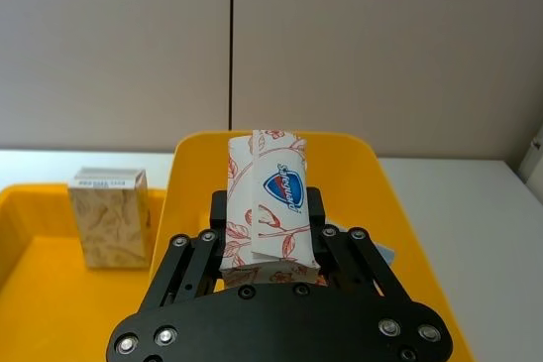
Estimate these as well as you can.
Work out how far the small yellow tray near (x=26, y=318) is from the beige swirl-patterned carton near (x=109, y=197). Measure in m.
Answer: 0.136
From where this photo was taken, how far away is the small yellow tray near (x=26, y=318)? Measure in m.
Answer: 0.354
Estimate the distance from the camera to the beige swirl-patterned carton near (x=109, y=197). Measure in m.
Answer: 0.354
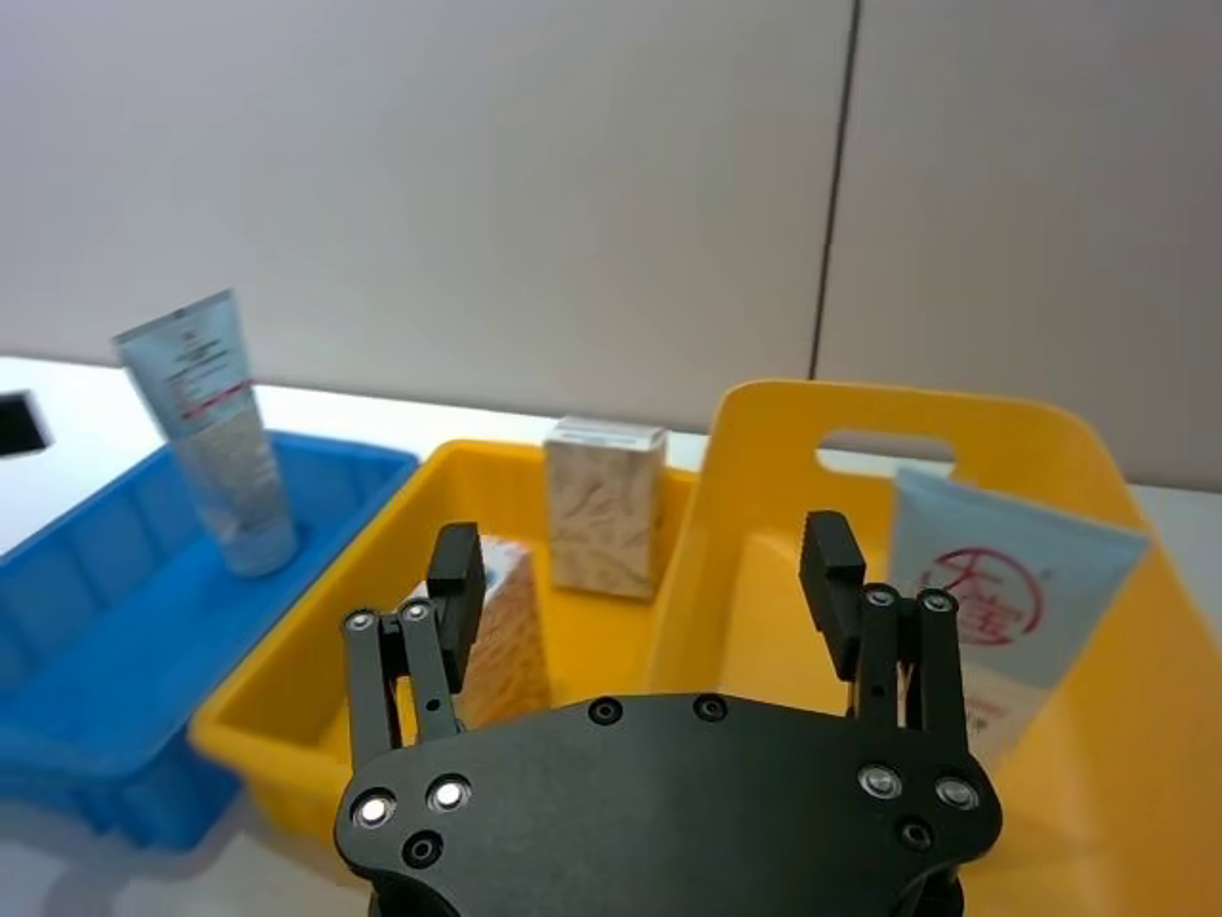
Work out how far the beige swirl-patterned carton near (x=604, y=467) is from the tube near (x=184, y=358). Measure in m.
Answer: 0.240
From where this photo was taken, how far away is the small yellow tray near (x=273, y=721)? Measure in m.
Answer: 0.343
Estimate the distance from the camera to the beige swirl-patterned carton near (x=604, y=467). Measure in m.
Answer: 0.418
